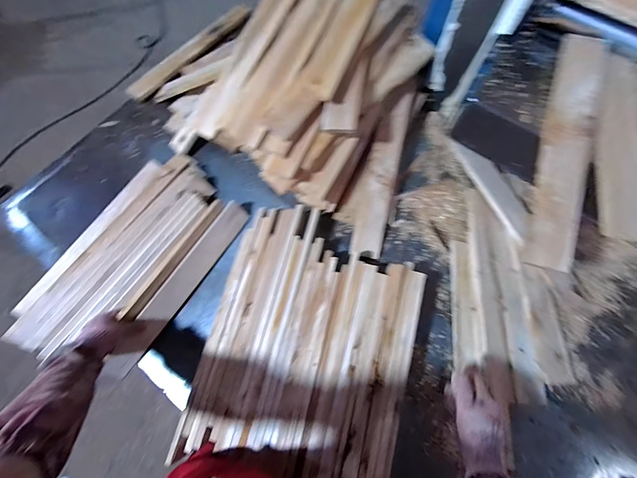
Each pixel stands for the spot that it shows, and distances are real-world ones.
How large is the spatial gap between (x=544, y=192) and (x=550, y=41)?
35.8cm

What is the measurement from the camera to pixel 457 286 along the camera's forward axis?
2.342 feet

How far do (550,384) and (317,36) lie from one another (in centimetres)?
89.2

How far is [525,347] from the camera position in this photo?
67.3cm

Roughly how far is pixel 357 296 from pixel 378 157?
1.134 ft

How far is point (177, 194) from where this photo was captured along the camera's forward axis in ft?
2.555

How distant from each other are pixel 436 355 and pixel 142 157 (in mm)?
952

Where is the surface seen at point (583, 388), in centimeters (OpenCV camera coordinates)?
(55.9, 31.4, 64.3)

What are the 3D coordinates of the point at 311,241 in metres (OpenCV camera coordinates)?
(-0.016, 0.007, 0.717)

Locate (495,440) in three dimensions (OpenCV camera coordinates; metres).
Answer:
(0.256, 0.291, 0.442)

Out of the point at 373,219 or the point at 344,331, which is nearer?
the point at 344,331

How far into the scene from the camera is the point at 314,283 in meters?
0.687

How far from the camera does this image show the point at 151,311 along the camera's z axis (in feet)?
2.264

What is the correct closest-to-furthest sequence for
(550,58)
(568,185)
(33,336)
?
(568,185) → (550,58) → (33,336)

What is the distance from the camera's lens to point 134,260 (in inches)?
28.86

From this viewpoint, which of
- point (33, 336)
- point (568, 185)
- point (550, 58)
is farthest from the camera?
point (33, 336)

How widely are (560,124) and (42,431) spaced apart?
2.879 feet

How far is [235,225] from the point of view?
0.782m

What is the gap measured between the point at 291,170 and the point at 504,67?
47.2cm

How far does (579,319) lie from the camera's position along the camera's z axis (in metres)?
0.687

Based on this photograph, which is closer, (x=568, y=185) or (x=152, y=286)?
(x=568, y=185)

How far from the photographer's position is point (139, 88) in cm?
99.0
